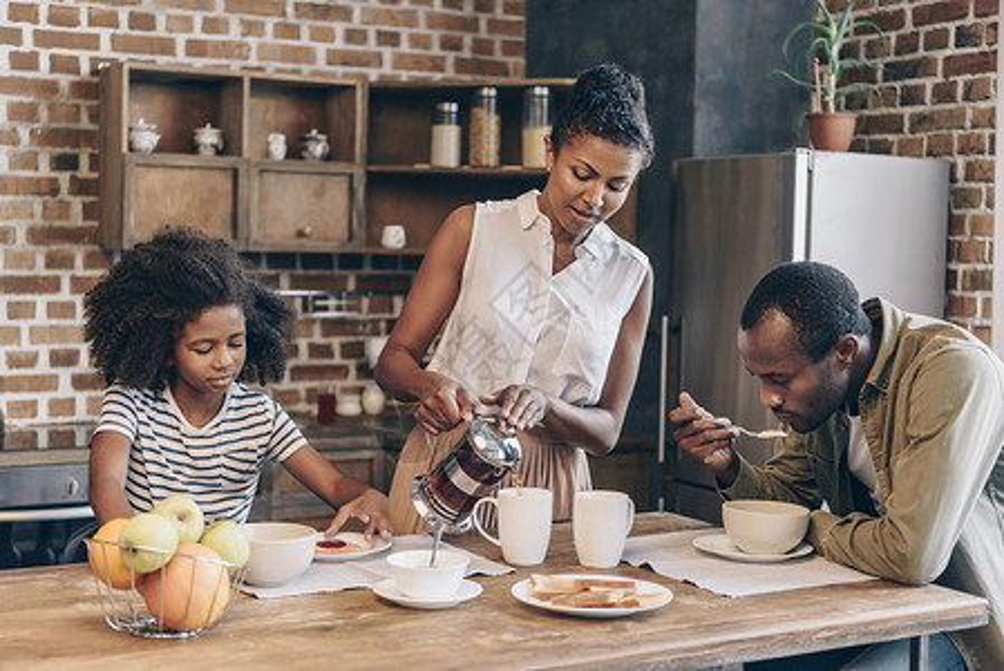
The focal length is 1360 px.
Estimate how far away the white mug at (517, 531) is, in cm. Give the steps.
Edge pixels: (473, 525), (552, 525)
Actual size ≈ 12.9 cm
Size in the image = 552 − 473 = 79 px
Depth = focal length × actual size ÷ size in the image = 1360 × 12.9 ÷ 79 = 222.1 cm
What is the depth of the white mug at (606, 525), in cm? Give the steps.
Edge pixels: (602, 490), (602, 569)
Actual size ≈ 12.9 cm
Size in the image = 569 − 490 = 79 px
Depth = focal length × actual size ÷ size in the image = 1360 × 12.9 ÷ 79 = 222.1 cm
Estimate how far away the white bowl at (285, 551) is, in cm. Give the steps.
Edge pixels: (246, 535), (319, 535)
Actual size ≈ 10.7 cm
Size in the image = 319 − 246 = 73 px
Depth = focal length × actual size ÷ size in the image = 1360 × 10.7 ÷ 73 = 199.3 cm
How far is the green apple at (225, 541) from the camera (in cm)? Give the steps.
Edge pixels: (205, 527), (249, 558)
Actual size ≈ 7.3 cm
Size in the image = √((249 − 205)² + (558 − 527)²) = 54 px
Depth = focal length × actual size ÷ size in the image = 1360 × 7.3 ÷ 54 = 183.9 cm
